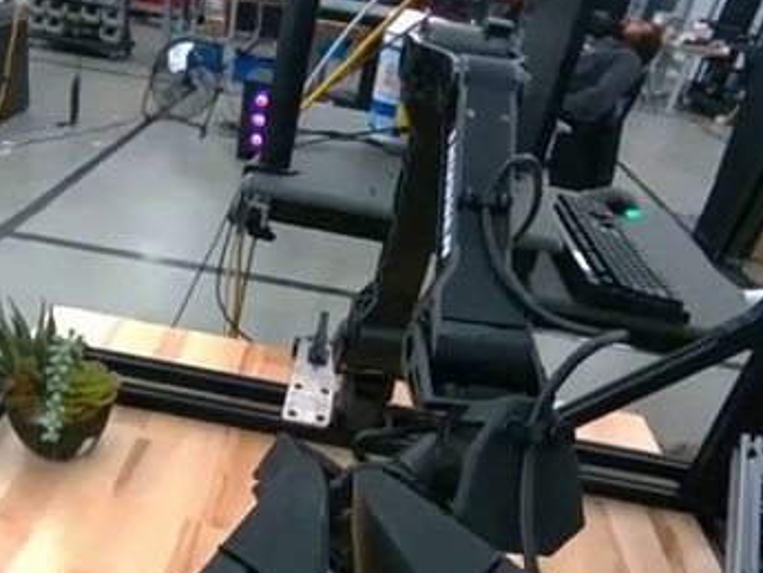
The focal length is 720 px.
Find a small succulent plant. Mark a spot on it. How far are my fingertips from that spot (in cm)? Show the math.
Where the fingertips would meet: pixel (349, 497), depth ≈ 11.0 cm
Small succulent plant: pixel (58, 386), depth ≈ 64.5 cm
Ahead = object depth − fingertip depth = 64.5 − 11.0 = 53.5 cm
Right of the fingertips ≈ -21.2 cm
Down from the fingertips ≈ -0.6 cm
Total distance = √(ahead² + right² + down²) = √(53.5² + (-21.2)² + (-0.6)²) = 57.6 cm
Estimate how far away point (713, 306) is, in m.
1.004
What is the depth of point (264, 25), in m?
5.065
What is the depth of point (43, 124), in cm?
449.9
